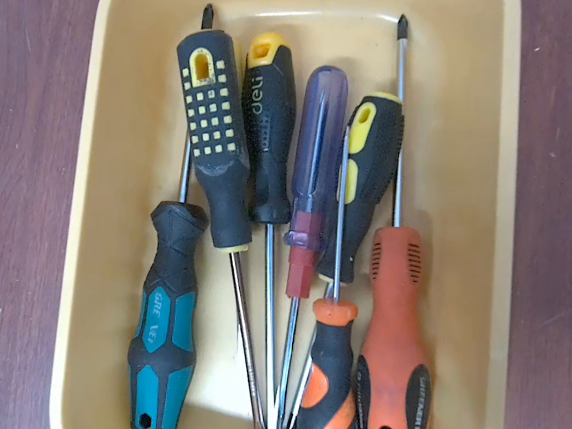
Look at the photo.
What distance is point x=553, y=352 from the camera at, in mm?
Roughly 227 millimeters
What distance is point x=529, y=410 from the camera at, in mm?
Roughly 225 millimeters
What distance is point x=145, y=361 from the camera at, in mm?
Roughly 204 millimeters
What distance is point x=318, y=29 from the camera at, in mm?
Roughly 246 millimeters
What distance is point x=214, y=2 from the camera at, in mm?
Roughly 242 millimeters
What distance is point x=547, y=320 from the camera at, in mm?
Roughly 229 millimeters
